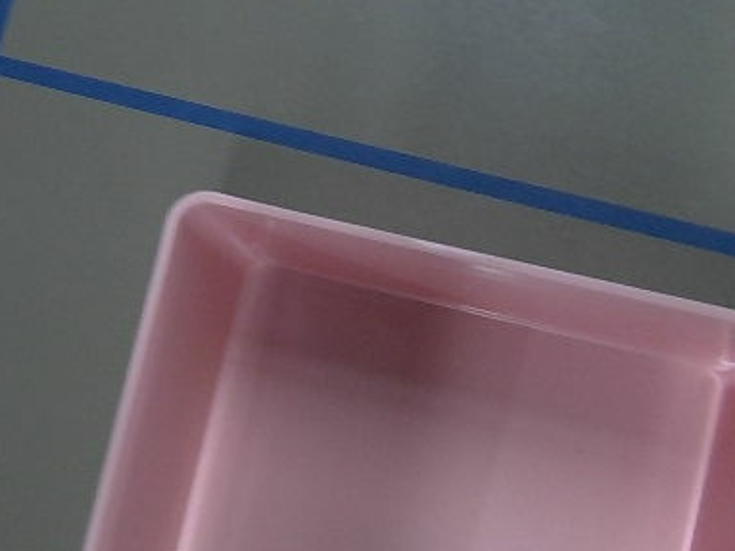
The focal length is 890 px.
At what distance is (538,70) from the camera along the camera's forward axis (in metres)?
0.43

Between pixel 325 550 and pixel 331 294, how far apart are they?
4.73 inches

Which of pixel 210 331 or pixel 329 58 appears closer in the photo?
pixel 210 331

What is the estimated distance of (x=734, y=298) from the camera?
41.7cm

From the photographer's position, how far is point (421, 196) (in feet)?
1.42

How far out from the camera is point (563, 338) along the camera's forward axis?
41.6 cm

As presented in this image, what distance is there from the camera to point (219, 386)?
0.42 meters

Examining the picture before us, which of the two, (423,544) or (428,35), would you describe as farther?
(428,35)

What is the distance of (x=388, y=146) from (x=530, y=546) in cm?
19.8

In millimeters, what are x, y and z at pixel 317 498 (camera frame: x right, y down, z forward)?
(-23, 105, 414)

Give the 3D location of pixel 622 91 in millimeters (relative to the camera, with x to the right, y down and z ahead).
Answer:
(119, -86, 432)

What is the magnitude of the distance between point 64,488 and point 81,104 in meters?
0.19

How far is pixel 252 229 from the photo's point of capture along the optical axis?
1.187ft

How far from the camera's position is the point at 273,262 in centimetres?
42.1

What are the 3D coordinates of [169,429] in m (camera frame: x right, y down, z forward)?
(-0.084, 0.065, 0.371)

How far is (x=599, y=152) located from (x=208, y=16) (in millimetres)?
204

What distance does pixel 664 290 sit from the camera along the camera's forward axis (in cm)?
42.0

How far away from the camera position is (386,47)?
44.2cm

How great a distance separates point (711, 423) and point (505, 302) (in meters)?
0.11

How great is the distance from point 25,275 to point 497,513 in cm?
25.8
